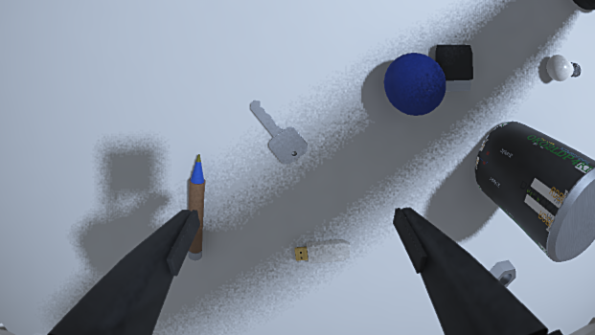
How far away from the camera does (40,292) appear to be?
31.2cm

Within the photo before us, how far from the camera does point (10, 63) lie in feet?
0.600

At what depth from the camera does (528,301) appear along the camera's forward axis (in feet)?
1.035

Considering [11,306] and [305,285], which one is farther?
[11,306]

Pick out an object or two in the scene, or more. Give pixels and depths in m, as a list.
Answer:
- ball (415,83): 0.162 m
- marker (196,204): 0.227 m
- bulb (561,68): 0.169 m
- can (543,188): 0.141 m
- key (281,137): 0.215 m
- plug (324,251): 0.250 m

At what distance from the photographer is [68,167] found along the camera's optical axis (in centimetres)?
22.8

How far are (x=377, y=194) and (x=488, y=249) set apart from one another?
0.160 meters

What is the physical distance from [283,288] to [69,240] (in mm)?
254

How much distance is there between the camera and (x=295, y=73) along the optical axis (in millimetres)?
200

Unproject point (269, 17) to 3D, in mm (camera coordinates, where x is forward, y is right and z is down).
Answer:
(184, -19, -103)

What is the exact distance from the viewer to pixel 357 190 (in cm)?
23.6

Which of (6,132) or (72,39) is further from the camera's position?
(6,132)

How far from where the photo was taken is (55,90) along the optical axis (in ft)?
0.650

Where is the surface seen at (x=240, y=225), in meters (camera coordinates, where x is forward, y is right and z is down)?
(0.249, -0.049, 0.050)

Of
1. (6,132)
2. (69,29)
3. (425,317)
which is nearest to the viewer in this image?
(69,29)

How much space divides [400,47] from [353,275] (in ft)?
0.690

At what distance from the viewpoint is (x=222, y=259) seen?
0.871 ft

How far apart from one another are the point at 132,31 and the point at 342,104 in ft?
0.560
